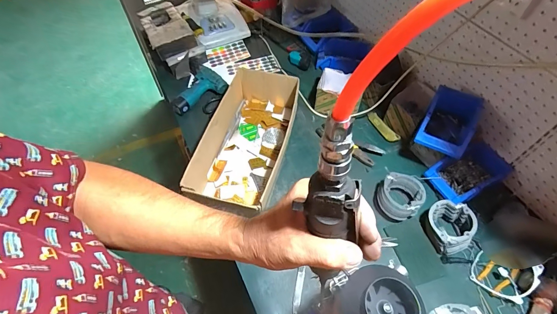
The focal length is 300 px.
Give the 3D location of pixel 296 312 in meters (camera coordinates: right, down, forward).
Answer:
(0.039, 0.340, 0.655)

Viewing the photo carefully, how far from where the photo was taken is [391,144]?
3.005 feet

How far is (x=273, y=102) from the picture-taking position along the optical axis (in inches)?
37.68

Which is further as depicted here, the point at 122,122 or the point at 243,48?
the point at 122,122

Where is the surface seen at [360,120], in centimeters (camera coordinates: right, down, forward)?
(26.4, -11.7, 97.2)

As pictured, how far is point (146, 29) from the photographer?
3.599 feet

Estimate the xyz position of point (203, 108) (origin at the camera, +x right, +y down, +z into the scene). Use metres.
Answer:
(-0.252, -0.161, 1.003)

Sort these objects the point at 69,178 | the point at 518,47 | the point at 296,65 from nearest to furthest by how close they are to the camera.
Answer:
the point at 69,178
the point at 518,47
the point at 296,65

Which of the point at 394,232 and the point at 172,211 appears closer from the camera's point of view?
the point at 172,211

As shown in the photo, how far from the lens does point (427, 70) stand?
920 millimetres

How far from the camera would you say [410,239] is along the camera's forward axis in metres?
0.746

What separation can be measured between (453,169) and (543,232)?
0.237m

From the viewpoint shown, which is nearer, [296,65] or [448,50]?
[448,50]

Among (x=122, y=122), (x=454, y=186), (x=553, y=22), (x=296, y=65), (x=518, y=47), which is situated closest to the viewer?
(x=553, y=22)

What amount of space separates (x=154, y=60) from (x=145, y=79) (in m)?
0.945

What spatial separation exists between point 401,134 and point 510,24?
1.195 feet

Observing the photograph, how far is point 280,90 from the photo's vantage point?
0.913 meters

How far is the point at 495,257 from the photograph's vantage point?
70.5 cm

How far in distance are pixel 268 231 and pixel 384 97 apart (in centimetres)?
71.2

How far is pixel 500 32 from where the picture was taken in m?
0.693

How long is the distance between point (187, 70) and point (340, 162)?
998mm

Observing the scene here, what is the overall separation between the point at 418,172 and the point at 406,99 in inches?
10.26

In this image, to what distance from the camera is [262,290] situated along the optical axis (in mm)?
679
